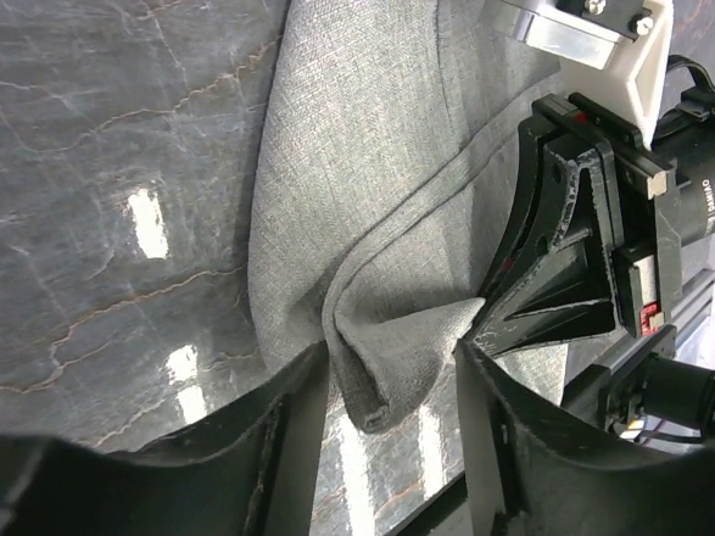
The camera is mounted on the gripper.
tool tip to the grey napkin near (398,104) along axis: 0.103 m
sideways move to the grey napkin: right: 0.003 m
